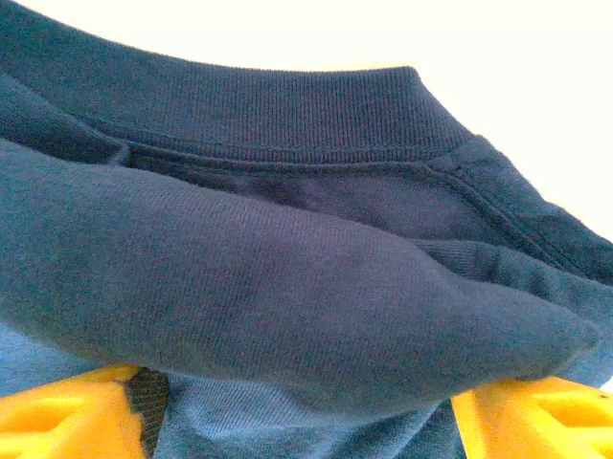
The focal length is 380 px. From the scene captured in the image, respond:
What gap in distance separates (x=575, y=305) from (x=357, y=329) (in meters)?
0.069

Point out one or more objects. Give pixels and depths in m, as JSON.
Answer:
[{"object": "navy cloth", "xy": [287, 277], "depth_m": 0.070}]

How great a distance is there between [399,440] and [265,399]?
41mm

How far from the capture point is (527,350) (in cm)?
6.8

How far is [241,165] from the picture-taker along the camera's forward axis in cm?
9.9

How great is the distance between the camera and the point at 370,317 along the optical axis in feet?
0.221

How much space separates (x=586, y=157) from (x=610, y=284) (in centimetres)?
3.7

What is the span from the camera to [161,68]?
9.7 centimetres

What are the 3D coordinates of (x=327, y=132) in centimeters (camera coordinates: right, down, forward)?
(0.5, -2.7, 10.0)

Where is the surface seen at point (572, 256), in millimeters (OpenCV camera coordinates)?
(74, 6, 105)

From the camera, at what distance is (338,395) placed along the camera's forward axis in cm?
6.9

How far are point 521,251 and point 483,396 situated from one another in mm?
47

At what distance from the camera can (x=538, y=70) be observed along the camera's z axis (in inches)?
4.02

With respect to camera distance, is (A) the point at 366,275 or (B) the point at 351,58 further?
(B) the point at 351,58

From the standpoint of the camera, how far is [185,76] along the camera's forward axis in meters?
0.097

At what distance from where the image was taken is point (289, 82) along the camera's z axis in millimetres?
99

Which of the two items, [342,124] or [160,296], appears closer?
[160,296]

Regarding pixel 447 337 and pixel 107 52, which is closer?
pixel 447 337
